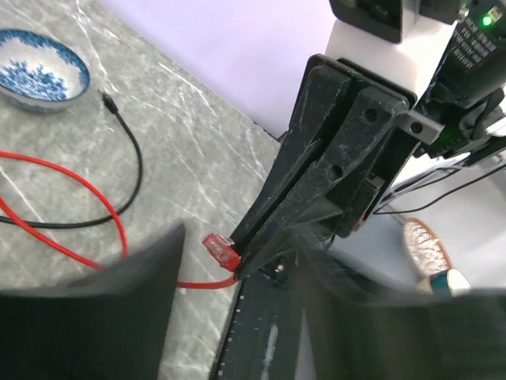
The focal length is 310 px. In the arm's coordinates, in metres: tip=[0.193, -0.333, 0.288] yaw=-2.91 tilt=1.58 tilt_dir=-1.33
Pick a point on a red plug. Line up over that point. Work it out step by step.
Red plug: at (218, 245)
Going straight down, the gripper lands at: (226, 239)
Error right in the image ≈ -0.005 m
Error up in the image ≈ -0.005 m
Image right, in the arm's axes = (cos(yaw), sin(yaw)) = (cos(-2.91), sin(-2.91)) = (-0.973, -0.230)
Image up, in the arm's axes = (-sin(yaw), cos(yaw)) = (0.230, -0.973)
Move = error right * image right + error up * image up = -0.005 * (-0.973, -0.230) + (-0.005) * (0.230, -0.973) = (0.004, 0.006) m
Target = tip + move = (0.193, -0.333) + (0.004, 0.006) = (0.197, -0.327) m
Length of the move = sqrt(0.004^2 + 0.006^2) = 0.007 m
Lined up before the move (within 0.02 m)? 0.007 < 0.02, so yes
